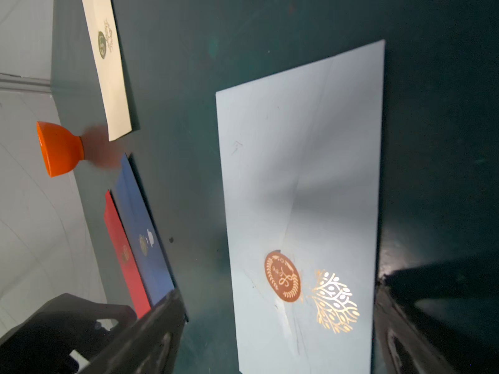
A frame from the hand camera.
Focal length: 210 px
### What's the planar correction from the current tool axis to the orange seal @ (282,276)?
4 mm right, 22 mm down

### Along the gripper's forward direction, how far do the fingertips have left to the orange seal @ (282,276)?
about 33 mm

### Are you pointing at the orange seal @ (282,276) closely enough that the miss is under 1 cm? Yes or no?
no

